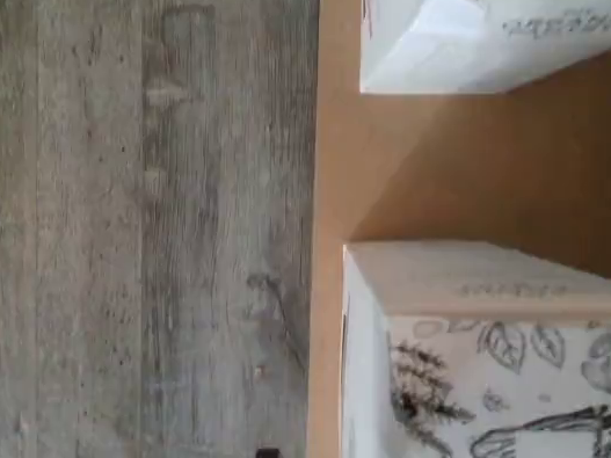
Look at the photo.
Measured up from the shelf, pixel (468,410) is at 18.8 centimetres.
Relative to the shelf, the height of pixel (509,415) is 18.9 centimetres.
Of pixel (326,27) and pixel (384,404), pixel (384,404) is higher.
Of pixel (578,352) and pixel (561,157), pixel (561,157) is lower.
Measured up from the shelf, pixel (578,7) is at 17.4 centimetres.
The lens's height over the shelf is 32.0 centimetres.
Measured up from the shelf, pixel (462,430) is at 18.8 centimetres.
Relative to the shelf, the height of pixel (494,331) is 18.8 centimetres.
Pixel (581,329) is 18.8 centimetres above the shelf.
